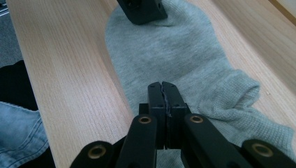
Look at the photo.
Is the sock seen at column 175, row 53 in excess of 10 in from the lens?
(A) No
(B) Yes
(A) No
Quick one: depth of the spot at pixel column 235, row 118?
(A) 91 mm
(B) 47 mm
(A) 91 mm
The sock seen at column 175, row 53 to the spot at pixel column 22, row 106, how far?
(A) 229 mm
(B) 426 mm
(A) 229 mm
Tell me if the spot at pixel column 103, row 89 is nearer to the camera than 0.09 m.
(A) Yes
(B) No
(B) No
